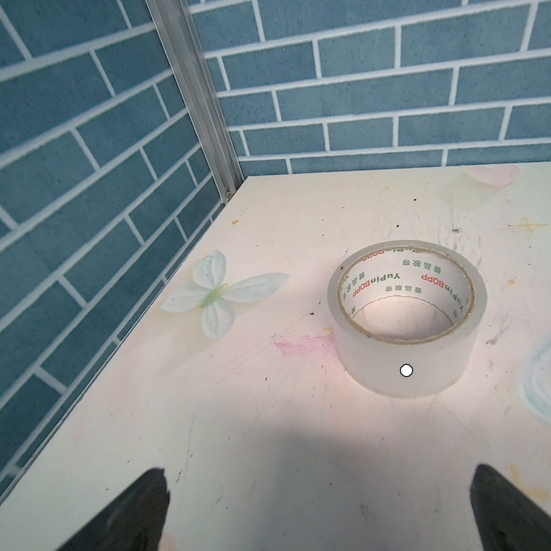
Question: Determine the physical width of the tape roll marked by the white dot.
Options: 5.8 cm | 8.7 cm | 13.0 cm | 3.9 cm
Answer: 8.7 cm

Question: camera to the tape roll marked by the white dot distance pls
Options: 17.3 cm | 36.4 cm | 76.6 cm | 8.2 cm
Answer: 17.3 cm

